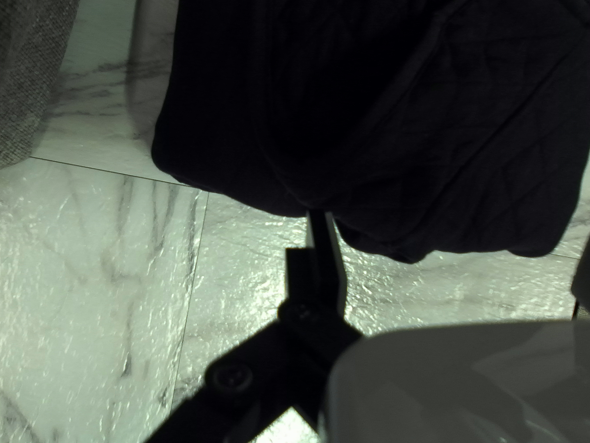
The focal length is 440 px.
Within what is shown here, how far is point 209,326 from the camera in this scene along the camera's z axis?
265 millimetres

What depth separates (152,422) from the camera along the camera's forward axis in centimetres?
25.7

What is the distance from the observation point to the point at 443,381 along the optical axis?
0.069 meters

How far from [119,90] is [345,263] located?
17.3 centimetres

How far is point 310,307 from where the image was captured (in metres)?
0.103

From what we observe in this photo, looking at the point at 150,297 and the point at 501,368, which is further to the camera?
the point at 150,297

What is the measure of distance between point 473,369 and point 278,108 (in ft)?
0.474

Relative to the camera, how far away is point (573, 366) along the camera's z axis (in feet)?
0.234

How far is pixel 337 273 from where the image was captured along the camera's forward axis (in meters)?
0.110

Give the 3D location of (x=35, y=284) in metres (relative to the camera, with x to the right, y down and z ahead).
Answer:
(-0.139, 0.034, 0.227)

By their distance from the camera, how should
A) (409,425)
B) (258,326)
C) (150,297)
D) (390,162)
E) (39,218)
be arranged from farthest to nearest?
(258,326)
(150,297)
(39,218)
(390,162)
(409,425)

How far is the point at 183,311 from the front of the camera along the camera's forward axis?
25.8cm

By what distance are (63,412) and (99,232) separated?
0.104 metres

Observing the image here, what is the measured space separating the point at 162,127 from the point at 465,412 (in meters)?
0.185

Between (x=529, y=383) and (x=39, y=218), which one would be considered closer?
(x=529, y=383)

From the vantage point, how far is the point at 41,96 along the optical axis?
0.206 metres

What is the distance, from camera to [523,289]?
0.355m

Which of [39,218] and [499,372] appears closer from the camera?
[499,372]

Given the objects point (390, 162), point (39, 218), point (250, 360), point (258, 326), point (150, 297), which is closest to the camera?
point (250, 360)

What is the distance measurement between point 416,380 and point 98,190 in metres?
0.212

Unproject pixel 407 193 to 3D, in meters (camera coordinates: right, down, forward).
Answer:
(0.048, -0.012, 0.193)

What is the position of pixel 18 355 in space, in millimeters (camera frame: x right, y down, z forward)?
(-149, 72, 227)
